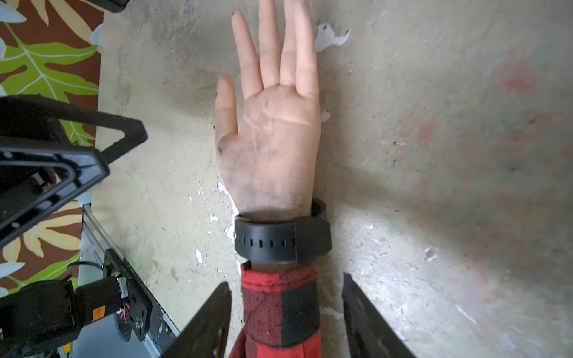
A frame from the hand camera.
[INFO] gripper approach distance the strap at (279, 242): 1.1in
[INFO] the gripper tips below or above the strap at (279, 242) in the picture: below
